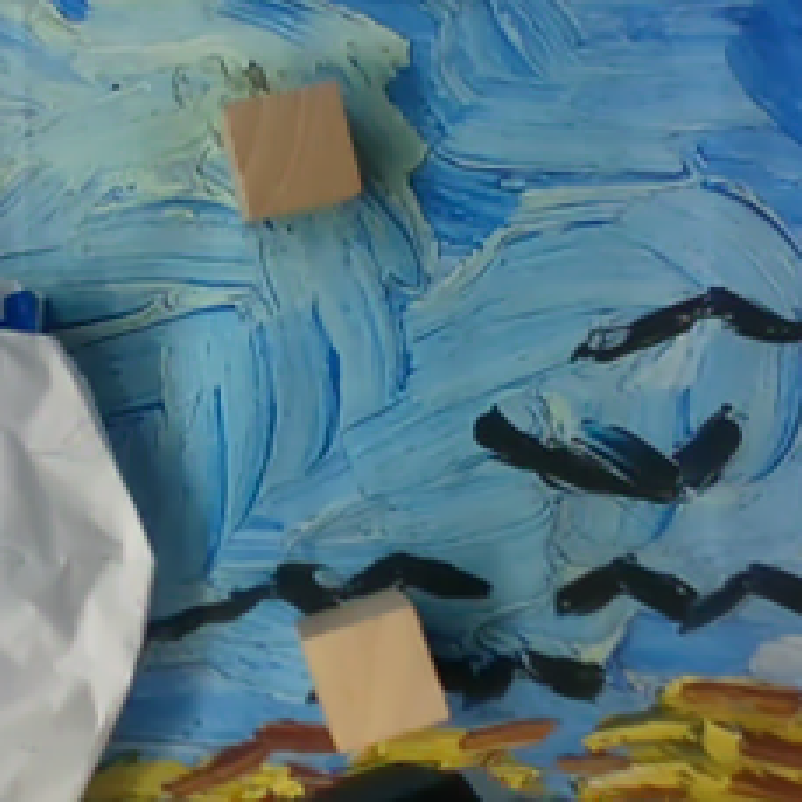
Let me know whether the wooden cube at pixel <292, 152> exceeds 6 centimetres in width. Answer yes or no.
No
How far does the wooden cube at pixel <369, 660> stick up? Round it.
Around 3 centimetres
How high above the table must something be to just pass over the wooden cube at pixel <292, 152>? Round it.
Around 3 centimetres
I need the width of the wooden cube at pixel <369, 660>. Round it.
Around 3 centimetres
